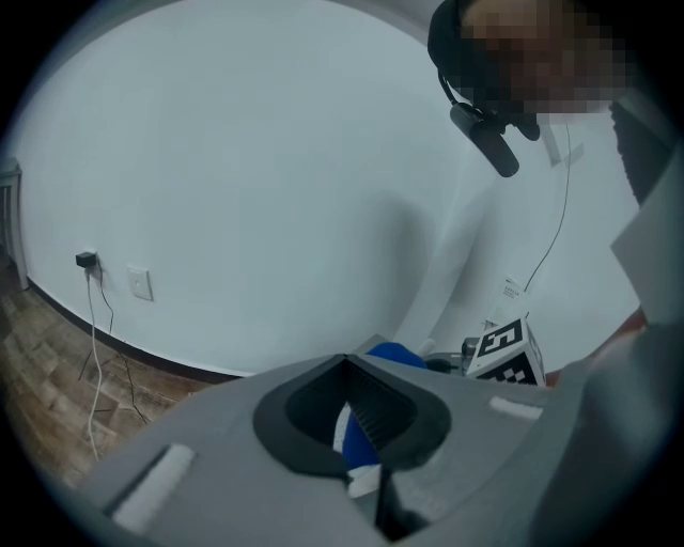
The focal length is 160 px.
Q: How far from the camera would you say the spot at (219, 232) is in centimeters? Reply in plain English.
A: In this image, the depth of the spot at (219, 232) is roughly 30.1 cm.
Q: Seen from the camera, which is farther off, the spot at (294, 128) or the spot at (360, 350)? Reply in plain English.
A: Seen from the camera, of the spot at (294, 128) and the spot at (360, 350) the further one is the spot at (360, 350).
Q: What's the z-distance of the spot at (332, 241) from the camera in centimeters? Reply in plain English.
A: The depth of the spot at (332, 241) is 38.2 cm.
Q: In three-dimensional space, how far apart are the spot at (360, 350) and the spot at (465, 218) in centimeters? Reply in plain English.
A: The Euclidean distance from the spot at (360, 350) to the spot at (465, 218) measures 47.0 cm.
